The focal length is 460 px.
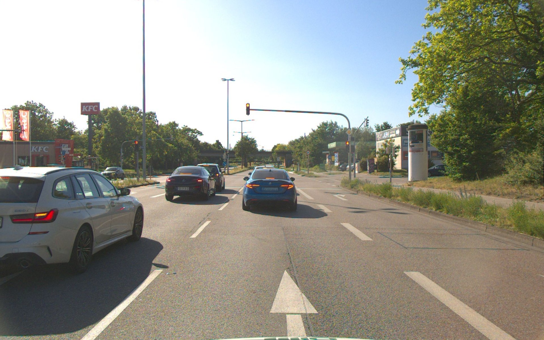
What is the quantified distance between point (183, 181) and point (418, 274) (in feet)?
45.8

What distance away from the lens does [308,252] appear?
8193mm

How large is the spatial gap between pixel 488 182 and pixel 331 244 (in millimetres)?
16352

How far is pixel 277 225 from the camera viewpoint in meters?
11.9

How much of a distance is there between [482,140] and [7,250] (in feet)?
77.2

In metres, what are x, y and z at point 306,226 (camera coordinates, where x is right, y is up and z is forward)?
(0.76, -1.46, 11.77)

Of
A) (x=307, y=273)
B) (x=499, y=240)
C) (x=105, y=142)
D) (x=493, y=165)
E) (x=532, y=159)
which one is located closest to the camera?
(x=307, y=273)

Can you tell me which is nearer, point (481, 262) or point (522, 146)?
point (481, 262)

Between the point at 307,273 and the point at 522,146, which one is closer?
the point at 307,273

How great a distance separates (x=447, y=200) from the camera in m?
14.4

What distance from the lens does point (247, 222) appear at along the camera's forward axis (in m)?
12.3

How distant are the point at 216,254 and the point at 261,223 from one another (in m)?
4.33

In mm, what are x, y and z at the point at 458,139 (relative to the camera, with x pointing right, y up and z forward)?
(10097, 1459, 25432)

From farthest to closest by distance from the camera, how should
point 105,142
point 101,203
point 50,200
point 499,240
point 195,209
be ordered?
point 105,142
point 195,209
point 499,240
point 101,203
point 50,200

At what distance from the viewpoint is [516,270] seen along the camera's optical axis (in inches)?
279

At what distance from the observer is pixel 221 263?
23.7 feet

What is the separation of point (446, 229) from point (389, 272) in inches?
217

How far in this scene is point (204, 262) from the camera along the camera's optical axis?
7198 mm

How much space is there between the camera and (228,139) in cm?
7213

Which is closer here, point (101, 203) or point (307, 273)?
point (307, 273)

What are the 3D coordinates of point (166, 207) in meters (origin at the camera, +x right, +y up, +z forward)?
(-3.99, -1.40, 16.58)

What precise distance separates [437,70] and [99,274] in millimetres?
19124

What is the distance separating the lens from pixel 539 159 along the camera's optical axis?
1883 centimetres
